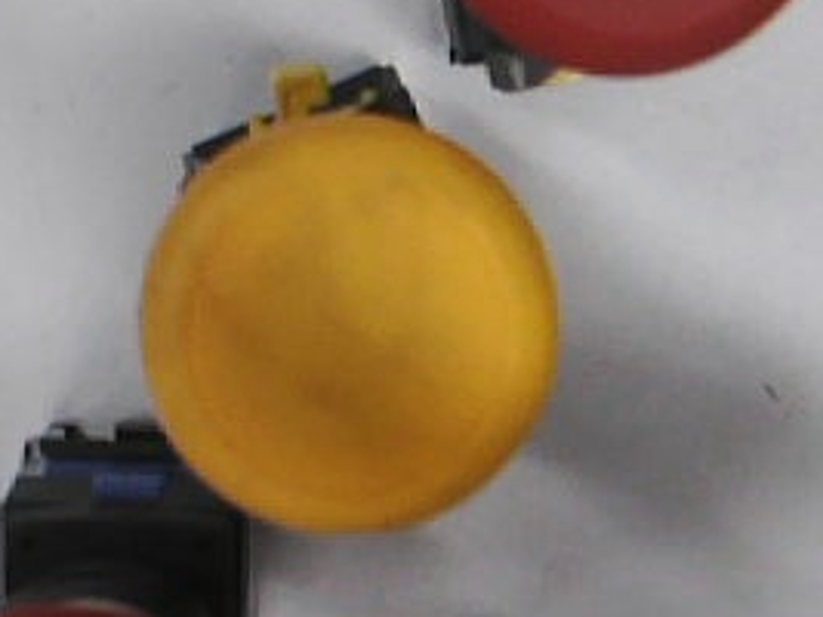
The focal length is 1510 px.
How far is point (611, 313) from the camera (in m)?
0.214
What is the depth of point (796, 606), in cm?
22.6
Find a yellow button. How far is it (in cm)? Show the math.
Pixel: (349, 313)
Opposite edges: (349, 115), (349, 529)
Size in pixels = 529 - 115 = 414 px
Real size ≈ 3.8 cm
Distance from the camera = focal length · real size / size in pixels = 1510 · 3.8 / 414 = 13.9 cm
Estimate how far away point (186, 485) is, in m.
0.186
